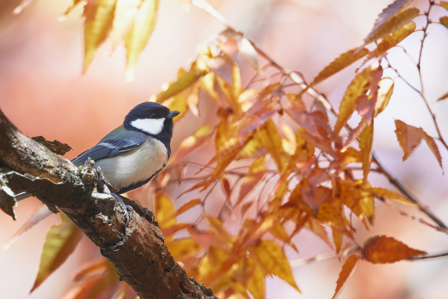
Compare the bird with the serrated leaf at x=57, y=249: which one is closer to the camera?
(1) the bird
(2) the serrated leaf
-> (2)
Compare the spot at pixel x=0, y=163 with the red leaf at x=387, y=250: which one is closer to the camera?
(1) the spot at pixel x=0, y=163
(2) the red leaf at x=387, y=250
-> (1)
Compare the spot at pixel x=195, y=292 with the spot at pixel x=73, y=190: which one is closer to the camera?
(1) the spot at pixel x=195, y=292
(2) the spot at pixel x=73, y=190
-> (2)
